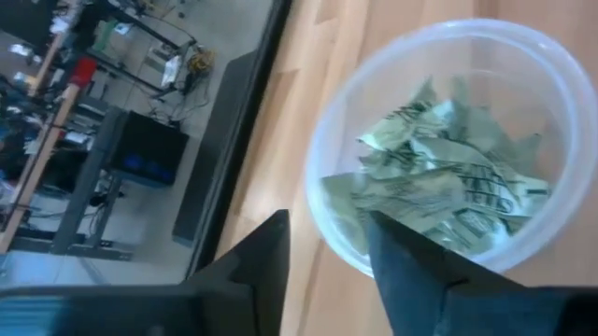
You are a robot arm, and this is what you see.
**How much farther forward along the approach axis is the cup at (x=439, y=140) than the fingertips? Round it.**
Something like 1 inch.

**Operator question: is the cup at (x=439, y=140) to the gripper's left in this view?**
No

